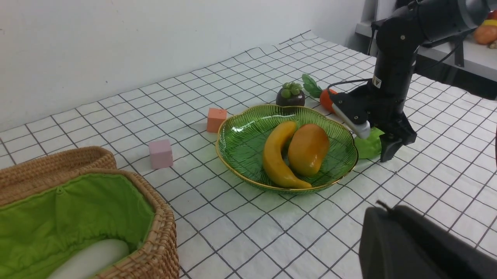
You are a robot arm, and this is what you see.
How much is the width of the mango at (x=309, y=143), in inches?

Just about 2.5 in.

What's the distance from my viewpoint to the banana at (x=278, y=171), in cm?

56.4 cm or so.

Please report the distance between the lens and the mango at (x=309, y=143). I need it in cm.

That's 58.2 cm.

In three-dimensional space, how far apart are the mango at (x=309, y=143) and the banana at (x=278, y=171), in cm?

roughly 7.2 cm

